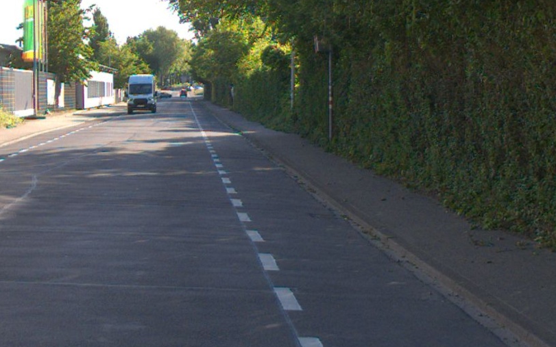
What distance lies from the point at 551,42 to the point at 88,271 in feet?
17.8

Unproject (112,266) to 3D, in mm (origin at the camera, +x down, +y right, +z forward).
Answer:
(738, -1372, 9158)

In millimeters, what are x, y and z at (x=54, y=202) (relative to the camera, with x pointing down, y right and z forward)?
(367, -2918, 14361)

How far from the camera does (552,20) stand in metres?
11.2

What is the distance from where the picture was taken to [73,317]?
23.6 feet

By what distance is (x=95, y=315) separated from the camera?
288 inches

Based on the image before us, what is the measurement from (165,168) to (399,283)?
38.5 ft

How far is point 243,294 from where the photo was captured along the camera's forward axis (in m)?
8.19

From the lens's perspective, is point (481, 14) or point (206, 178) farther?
point (206, 178)

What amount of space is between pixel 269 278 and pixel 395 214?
16.2 ft

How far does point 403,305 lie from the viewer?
26.5 ft

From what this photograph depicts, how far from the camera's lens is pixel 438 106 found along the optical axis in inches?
665

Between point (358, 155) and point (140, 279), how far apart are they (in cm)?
1529

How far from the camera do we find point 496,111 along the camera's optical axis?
1400 cm

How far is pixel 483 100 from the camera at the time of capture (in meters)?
14.7

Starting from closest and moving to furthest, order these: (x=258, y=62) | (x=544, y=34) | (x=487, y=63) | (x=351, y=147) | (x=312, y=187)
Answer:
(x=544, y=34)
(x=487, y=63)
(x=312, y=187)
(x=351, y=147)
(x=258, y=62)

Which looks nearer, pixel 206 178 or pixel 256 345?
pixel 256 345

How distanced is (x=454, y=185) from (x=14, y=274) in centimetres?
846

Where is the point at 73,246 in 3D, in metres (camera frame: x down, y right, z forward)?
(0.65, -1.91, 10.33)

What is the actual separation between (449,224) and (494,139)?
2.20m

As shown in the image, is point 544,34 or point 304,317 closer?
point 304,317

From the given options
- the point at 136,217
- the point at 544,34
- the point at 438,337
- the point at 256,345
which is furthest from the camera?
the point at 136,217

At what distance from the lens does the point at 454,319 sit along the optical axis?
7.61m
